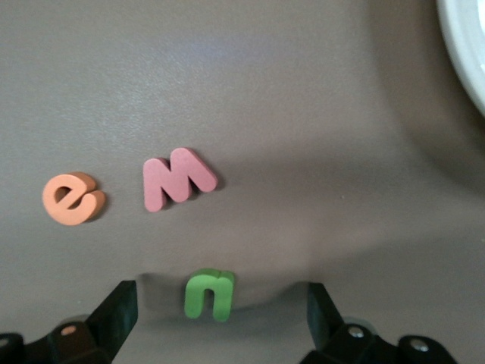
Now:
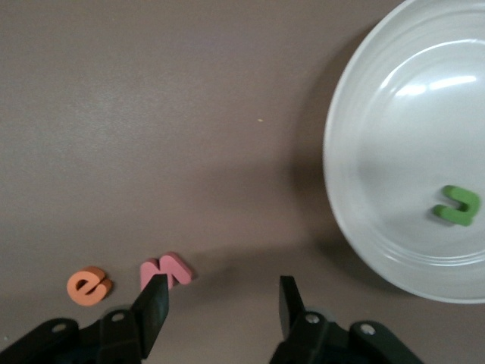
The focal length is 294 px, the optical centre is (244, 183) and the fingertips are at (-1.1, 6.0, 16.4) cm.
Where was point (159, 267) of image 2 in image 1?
[170, 167]
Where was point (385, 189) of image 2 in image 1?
out of view
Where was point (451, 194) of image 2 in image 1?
out of view
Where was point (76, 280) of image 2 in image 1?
[56, 186]
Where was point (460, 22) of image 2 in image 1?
out of view
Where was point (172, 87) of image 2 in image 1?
out of view
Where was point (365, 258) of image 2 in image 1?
out of view
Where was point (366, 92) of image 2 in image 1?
out of view
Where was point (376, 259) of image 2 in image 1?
out of view
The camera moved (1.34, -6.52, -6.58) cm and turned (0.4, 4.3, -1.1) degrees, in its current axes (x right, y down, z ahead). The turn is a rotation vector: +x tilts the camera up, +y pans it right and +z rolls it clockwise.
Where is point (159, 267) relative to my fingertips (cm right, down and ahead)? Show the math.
In image 1: (170, 167)
Lens distortion: small
With the camera's turn undone = (170, 167) rotated by (-0.4, -4.3, 1.1) degrees = (146, 167)
Disparity in y = 167 - 267 = -100 px
Pixels from centre = 167 - 183 = -16 px
Depth = (focal length * move down - pixels from centre * move ahead) / disparity = (294 * (-6.52) - (-16) * (-6.58)) / (-100) = (-1916.88 - 105.28) / (-100) = -2022.16 / (-100) = 20.2 cm
Right of the camera = (x - centre x) * depth / focal length = (159 - 244) * 20.2 / 294 = -5.8 cm
Down from the camera = (y - centre y) * depth / focal length = (267 - 183) * 20.2 / 294 = 5.8 cm
Offset = (right, down, depth) - fingertips = (-5.8, 5.8, 20.2) - (-1.1, 6.0, 16.4) = (-4.7, -0.2, 3.8) cm
Between the fingers? no
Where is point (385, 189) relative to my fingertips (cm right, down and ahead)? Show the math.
In image 1: out of view, so can't triangulate
Depth: about 19.6 cm
Right of the camera = (x - centre x) * depth / focal length = (385 - 244) * 19.6 / 294 = 9.4 cm
Down from the camera = (y - centre y) * depth / focal length = (189 - 183) * 19.6 / 294 = 0.4 cm
Offset = (right, down, depth) - fingertips = (9.4, 0.4, 19.6) - (-1.1, 6.0, 16.4) = (10.5, -5.6, 3.2) cm
Between the fingers? no
